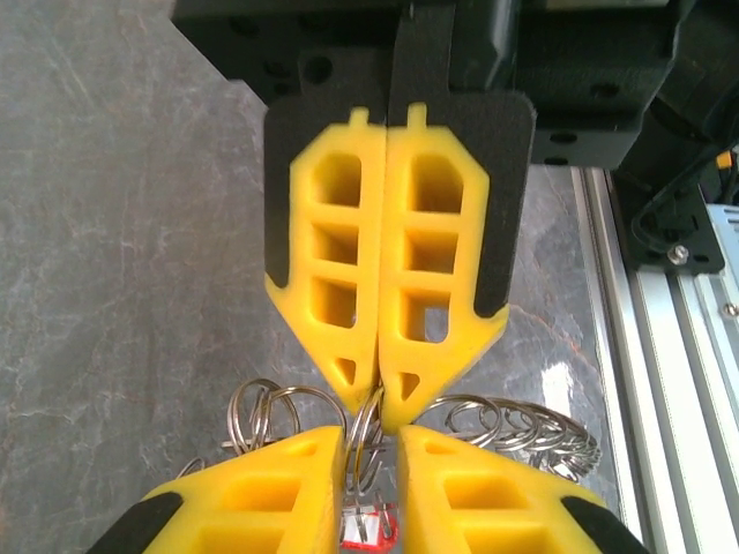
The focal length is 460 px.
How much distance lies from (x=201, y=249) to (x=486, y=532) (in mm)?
337

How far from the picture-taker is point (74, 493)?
0.876ft

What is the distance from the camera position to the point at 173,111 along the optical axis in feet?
1.462

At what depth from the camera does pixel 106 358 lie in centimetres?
31.2

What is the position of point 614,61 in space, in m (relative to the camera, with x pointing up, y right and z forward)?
(0.045, 0.053, 0.094)

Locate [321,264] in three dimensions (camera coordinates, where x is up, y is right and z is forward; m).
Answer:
(0.003, -0.009, 0.095)

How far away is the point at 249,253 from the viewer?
35.6 centimetres

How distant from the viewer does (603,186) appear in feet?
1.268

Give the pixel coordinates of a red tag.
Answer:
[367,529]

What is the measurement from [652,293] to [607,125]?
0.899 feet

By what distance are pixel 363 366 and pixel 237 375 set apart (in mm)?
230

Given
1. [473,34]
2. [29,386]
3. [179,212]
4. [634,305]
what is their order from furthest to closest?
[179,212] > [634,305] > [29,386] > [473,34]

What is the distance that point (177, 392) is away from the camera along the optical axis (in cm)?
29.8

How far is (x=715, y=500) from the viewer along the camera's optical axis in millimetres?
263

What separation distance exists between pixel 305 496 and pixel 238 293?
11.27 inches

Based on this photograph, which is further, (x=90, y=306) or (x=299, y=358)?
(x=90, y=306)

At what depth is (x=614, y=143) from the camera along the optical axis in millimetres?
116

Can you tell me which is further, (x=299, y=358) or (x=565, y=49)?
(x=299, y=358)
